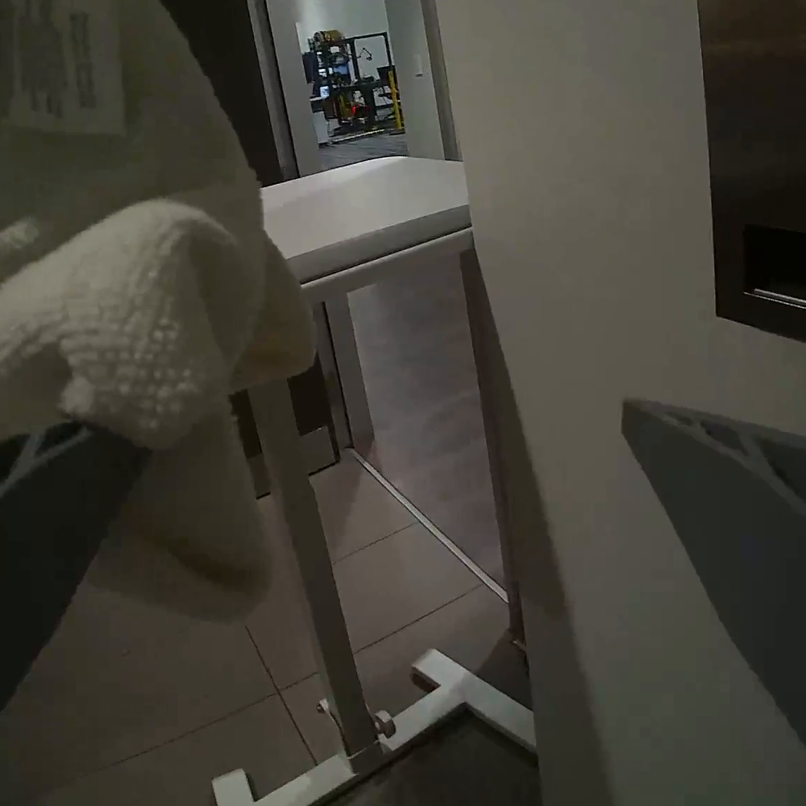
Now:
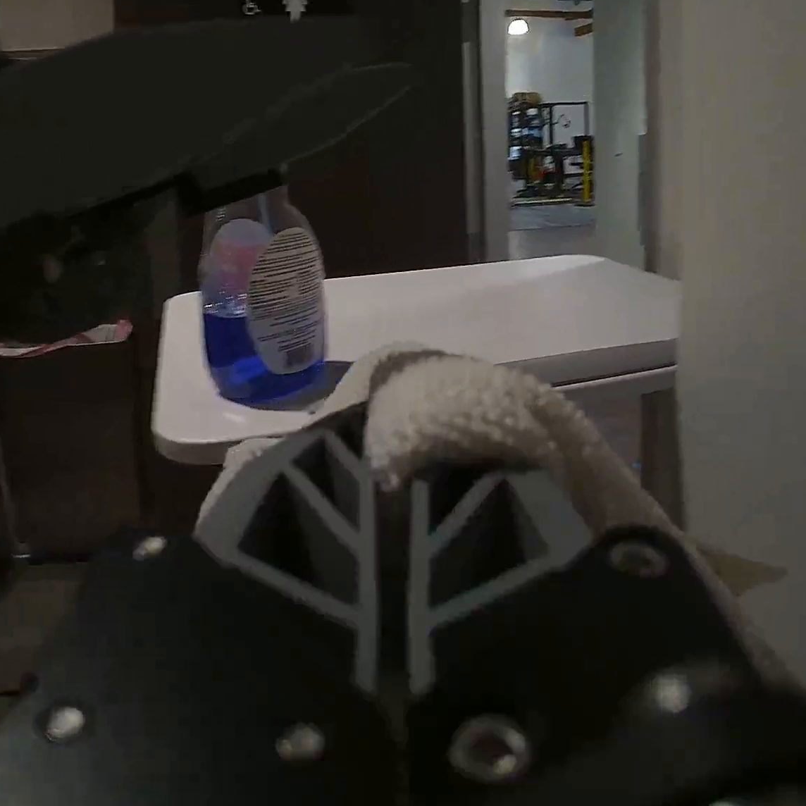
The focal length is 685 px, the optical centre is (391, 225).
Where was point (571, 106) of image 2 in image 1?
[371, 39]
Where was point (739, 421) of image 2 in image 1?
[532, 262]
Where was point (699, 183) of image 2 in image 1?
[461, 46]
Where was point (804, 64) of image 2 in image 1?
out of view
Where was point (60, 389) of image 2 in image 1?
out of view
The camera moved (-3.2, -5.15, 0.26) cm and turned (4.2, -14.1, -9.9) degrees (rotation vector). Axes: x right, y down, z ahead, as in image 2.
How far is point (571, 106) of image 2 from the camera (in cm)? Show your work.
Same point in image 1: (371, 39)
Lens distortion: small
Corrected for the turn = (371, 39) rotated by (-4.2, 14.1, 9.9) degrees = (569, 101)
Shift in y = 101 − 106 = -5 px, too small to triangulate
Estimated depth ≈ 468.5 cm
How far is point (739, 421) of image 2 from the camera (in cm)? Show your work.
Same point in image 1: (532, 262)
Lens distortion: too large to triangulate
Estimated depth ≈ 51.2 cm
